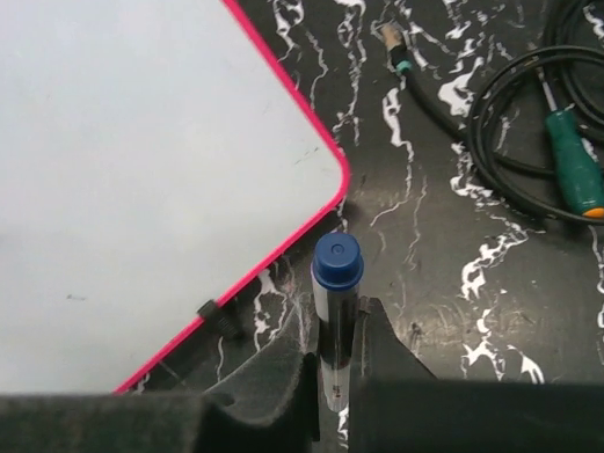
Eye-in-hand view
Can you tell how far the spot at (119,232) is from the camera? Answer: I'd estimate 31.3 centimetres.
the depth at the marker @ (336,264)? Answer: Depth: 10.1 centimetres.
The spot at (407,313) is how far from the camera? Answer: It's roughly 34.5 centimetres from the lens.
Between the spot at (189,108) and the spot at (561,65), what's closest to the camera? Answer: The spot at (189,108), I think.
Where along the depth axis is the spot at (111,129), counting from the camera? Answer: The camera is 29.2 centimetres from the spot at (111,129).
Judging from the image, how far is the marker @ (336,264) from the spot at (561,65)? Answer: About 36.0 centimetres, straight-line.
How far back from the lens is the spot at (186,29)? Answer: 28.6 centimetres.
